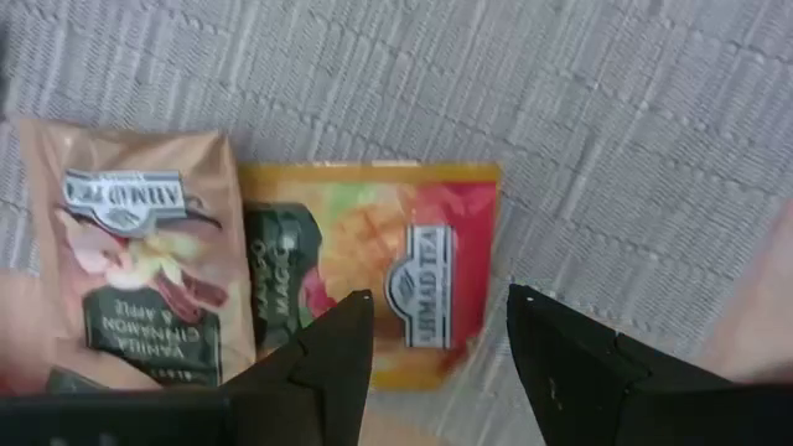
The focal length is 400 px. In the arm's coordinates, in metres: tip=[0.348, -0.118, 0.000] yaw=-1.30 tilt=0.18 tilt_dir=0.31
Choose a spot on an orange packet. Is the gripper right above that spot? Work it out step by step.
Orange packet: at (397, 268)
Going straight down, the gripper lands at: (436, 294)
Gap right in the picture ≈ -0.010 m
Gap up in the picture ≈ 0.007 m
Picture right, in the arm's axes = (cos(yaw), sin(yaw)) = (cos(-1.30), sin(-1.30)) = (0.267, -0.964)
Picture up, in the arm's axes = (-sin(yaw), cos(yaw)) = (0.964, 0.267)
Move = gap right × picture right + gap up × picture up = -0.010 × (0.267, -0.964) + 0.007 × (0.964, 0.267) = (0.004, 0.012) m
Target = tip + move = (0.348, -0.118) + (0.004, 0.012) = (0.352, -0.106) m
Length of the move = √(0.004² + 0.012²) = 0.013 m
Lined up (within 0.02 m)? 0.013 < 0.02, so yes
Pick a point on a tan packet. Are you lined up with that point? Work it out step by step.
Tan packet: at (136, 259)
Going straight down, the gripper lands at: (436, 294)
Gap right in the picture ≈ -0.083 m
Gap up in the picture ≈ 0.010 m
Picture right, in the arm's axes = (cos(yaw), sin(yaw)) = (cos(-1.30), sin(-1.30)) = (0.267, -0.964)
Picture up, in the arm's axes = (-sin(yaw), cos(yaw)) = (0.964, 0.267)
Move = gap right × picture right + gap up × picture up = -0.083 × (0.267, -0.964) + 0.010 × (0.964, 0.267) = (-0.013, 0.083) m
Target = tip + move = (0.348, -0.118) + (-0.013, 0.083) = (0.335, -0.035) m
Length of the move = √((-0.013)² + 0.083²) = 0.084 m
Lined up (within 0.02 m)? 0.084 ≥ 0.02, so no
